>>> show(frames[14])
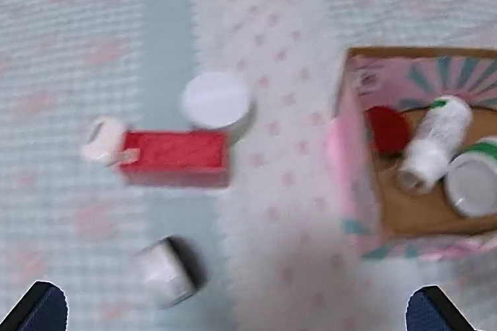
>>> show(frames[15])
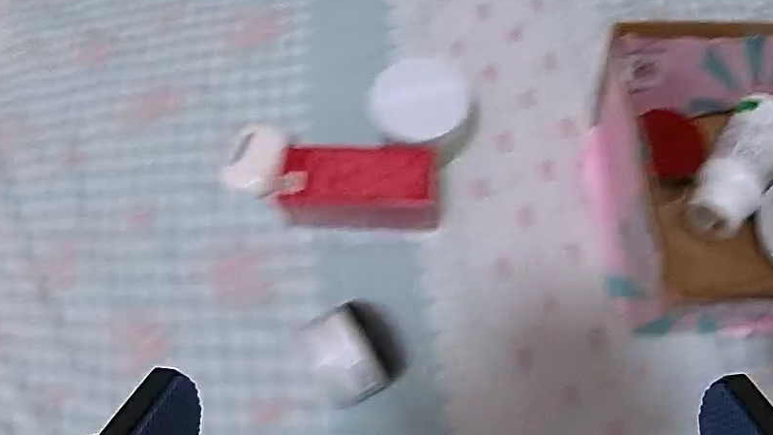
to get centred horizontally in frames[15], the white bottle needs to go left.
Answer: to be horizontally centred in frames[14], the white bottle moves left.
